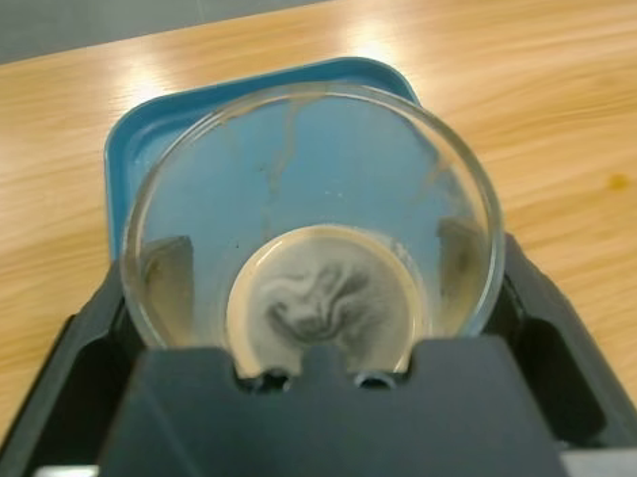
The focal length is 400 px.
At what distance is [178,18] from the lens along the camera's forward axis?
5.042 ft

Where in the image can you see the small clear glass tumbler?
(312, 231)

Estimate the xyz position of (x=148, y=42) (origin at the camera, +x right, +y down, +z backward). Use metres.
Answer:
(-0.112, -0.129, -0.272)

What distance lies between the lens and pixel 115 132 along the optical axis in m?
0.221

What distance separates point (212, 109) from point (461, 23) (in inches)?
6.78

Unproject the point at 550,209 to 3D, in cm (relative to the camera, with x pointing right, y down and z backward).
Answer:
(11.6, -1.4, -20.4)

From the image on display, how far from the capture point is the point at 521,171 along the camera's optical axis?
8.50 inches

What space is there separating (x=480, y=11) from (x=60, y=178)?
0.927 feet

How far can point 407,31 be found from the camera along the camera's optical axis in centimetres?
27.1

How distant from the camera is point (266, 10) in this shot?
154.2 centimetres

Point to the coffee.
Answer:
(325, 297)

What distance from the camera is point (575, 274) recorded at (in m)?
0.187

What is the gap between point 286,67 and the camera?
10.16 inches

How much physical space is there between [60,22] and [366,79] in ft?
5.935

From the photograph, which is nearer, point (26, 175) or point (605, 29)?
point (26, 175)

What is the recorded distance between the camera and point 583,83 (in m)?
0.246

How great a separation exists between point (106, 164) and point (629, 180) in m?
0.273

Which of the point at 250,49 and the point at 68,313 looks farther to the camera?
the point at 250,49

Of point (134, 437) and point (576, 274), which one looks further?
point (576, 274)
